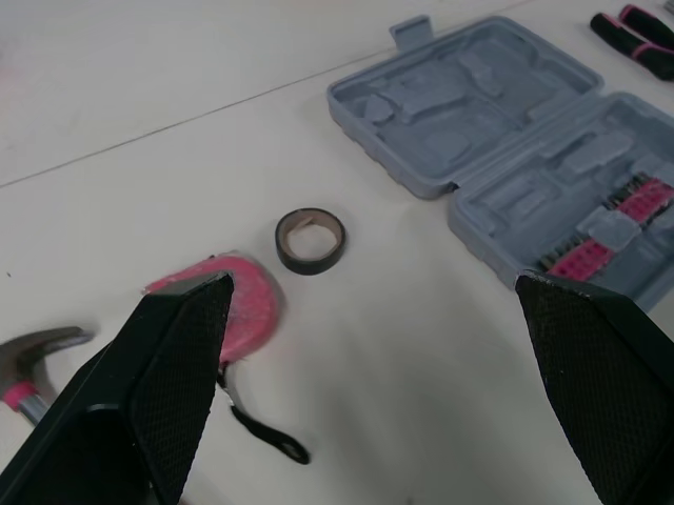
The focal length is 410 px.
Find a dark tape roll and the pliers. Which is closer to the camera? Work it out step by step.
Dark tape roll: at (298, 218), depth ≈ 26.4 cm
Pliers: at (651, 52), depth ≈ 36.2 cm
Depths: 26.4 < 36.2
Closer: dark tape roll
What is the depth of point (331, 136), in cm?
31.8
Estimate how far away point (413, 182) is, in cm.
27.8
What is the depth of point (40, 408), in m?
0.190
